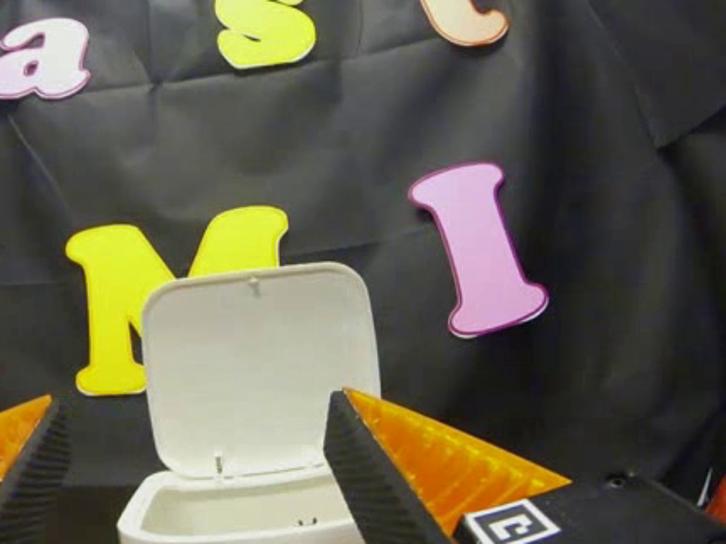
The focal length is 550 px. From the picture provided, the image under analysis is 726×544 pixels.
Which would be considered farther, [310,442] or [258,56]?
[258,56]

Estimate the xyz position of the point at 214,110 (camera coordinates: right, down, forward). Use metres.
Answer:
(-0.238, -0.301, 0.821)

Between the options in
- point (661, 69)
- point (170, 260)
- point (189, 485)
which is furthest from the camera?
point (661, 69)

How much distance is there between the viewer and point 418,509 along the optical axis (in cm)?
10.3

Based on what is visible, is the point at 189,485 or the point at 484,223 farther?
the point at 484,223

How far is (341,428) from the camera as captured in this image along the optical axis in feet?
0.500

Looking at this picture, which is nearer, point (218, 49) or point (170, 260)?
point (170, 260)

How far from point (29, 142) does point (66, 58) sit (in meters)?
0.213

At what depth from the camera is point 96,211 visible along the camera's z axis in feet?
2.380

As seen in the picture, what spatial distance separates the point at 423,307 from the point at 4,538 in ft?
2.439

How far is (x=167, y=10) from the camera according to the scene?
860mm

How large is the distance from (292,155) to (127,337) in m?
0.410

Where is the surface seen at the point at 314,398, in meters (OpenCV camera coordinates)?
(-0.033, 0.111, 0.408)

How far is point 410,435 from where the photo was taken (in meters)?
0.137

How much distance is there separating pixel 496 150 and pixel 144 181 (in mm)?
577

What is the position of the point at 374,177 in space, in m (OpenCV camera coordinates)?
(0.021, -0.169, 0.856)

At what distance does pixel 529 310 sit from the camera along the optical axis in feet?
2.588

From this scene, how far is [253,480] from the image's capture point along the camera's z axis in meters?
0.382

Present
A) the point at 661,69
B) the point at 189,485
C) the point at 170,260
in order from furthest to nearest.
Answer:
the point at 661,69 > the point at 170,260 > the point at 189,485

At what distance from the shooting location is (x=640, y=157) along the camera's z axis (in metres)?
0.804

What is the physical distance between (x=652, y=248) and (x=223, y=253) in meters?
0.662

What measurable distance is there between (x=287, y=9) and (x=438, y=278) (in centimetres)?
63.6

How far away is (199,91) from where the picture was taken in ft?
2.712
